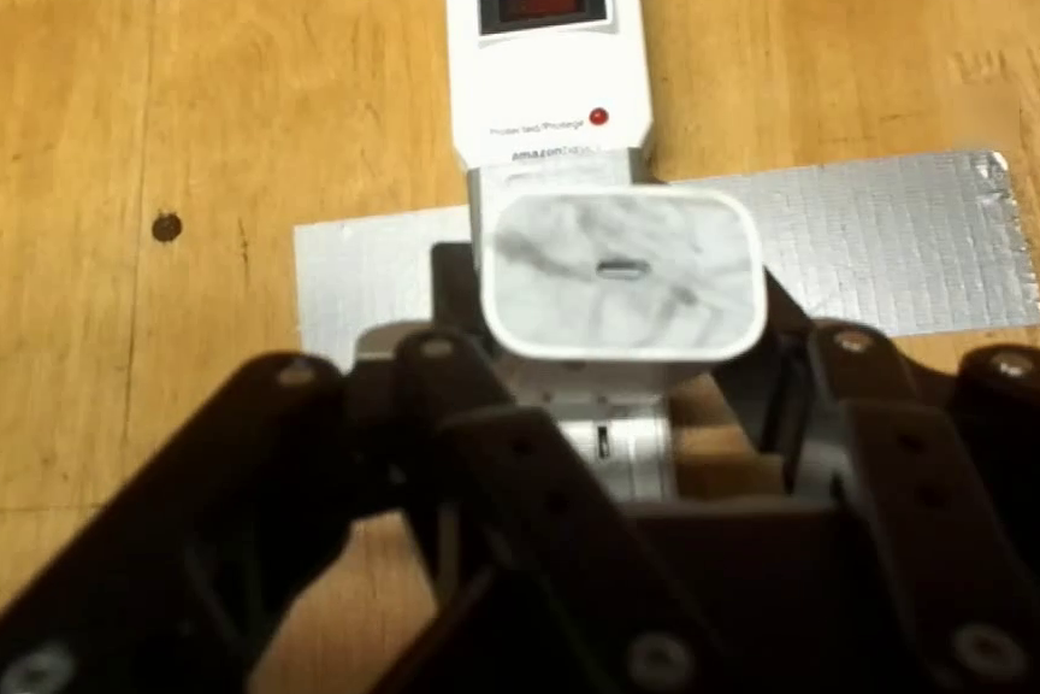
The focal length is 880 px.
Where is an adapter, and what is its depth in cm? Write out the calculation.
Position in the image: (625, 286)
Edges: (480, 270), (763, 277)
Size in pixels = sqrt((763 - 480)^2 + (277 - 270)^2) = 283 px
True size: about 4.5 cm
Distance from the camera = focal length * true size / size in pixels = 880 * 4.5 / 283 = 14.0 cm
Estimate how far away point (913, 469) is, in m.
0.093
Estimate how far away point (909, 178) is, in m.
0.231
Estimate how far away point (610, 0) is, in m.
0.223
